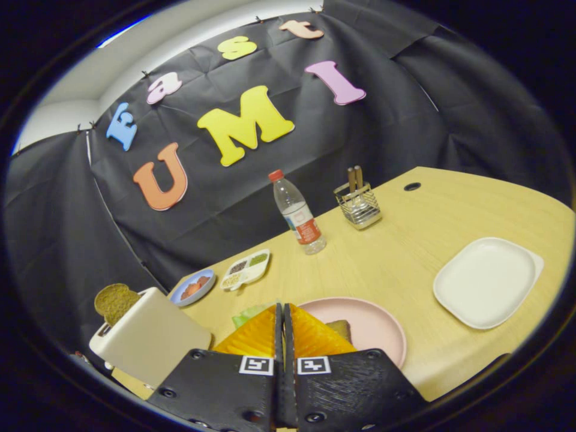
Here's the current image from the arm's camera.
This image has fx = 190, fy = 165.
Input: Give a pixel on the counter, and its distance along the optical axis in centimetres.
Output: (x=411, y=252), 27.3 centimetres
